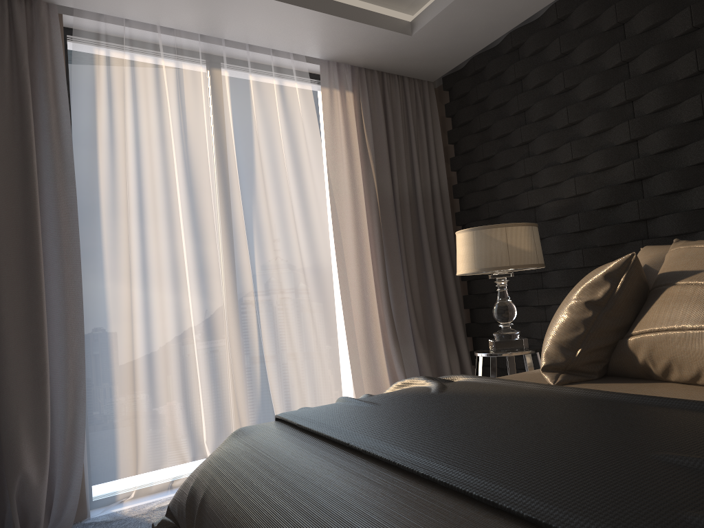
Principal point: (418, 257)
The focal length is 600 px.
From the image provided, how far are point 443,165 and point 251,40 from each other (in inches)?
62.6

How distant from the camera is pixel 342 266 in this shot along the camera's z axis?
3862 millimetres

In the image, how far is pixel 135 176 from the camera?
318 centimetres

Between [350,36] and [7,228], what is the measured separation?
208 cm

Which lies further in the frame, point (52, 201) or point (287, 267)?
point (287, 267)

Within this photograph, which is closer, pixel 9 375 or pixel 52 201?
pixel 9 375

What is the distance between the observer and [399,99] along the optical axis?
4287mm

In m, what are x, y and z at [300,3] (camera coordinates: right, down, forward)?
(-0.62, -1.35, 3.21)

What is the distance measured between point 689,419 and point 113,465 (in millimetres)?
2762

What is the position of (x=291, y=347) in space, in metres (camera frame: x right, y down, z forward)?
(-0.75, 0.53, 3.60)

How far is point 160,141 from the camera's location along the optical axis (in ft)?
10.6

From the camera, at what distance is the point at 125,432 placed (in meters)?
2.96

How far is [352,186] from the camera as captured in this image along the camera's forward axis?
3.97 m

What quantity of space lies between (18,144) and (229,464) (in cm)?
209

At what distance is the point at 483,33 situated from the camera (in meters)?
3.74

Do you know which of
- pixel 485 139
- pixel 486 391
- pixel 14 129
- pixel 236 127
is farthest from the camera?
pixel 485 139

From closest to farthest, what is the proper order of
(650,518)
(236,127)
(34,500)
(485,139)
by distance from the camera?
(650,518) < (34,500) < (236,127) < (485,139)

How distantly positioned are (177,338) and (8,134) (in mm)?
1233

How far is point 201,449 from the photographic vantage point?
3166 mm

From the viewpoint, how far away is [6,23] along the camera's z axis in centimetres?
281

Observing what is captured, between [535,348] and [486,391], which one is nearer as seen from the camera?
[486,391]

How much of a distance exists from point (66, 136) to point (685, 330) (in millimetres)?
2860

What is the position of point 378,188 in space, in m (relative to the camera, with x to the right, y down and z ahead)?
(-0.27, -0.48, 4.11)
